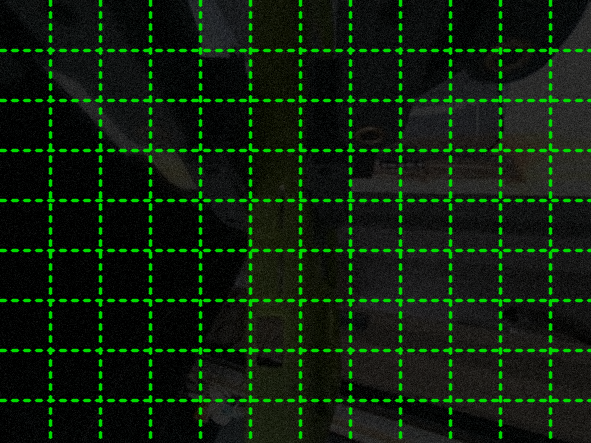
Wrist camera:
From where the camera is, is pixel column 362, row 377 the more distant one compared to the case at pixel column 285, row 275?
Yes

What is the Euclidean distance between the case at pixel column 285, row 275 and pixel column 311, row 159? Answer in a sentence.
The 3D distance between the case at pixel column 285, row 275 and pixel column 311, row 159 comes to 0.03 meters.

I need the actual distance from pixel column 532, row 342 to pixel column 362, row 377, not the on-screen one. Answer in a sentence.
The Euclidean distance from pixel column 532, row 342 to pixel column 362, row 377 measures 0.55 meters.

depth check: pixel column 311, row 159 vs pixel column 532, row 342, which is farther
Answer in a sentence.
Comparing how far pixel column 311, row 159 and pixel column 532, row 342 are from the camera, the farther is pixel column 532, row 342.

